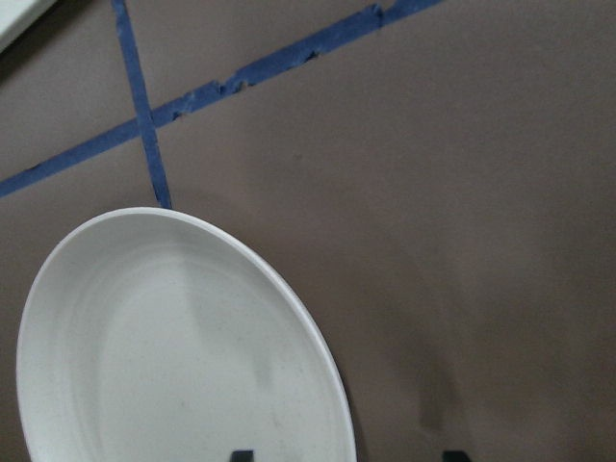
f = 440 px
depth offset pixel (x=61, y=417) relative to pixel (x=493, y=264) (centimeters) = 9
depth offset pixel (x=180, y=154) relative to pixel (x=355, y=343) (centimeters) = 3
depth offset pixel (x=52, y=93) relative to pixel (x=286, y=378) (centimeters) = 6
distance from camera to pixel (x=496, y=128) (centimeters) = 16
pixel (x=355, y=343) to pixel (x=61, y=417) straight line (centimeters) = 19
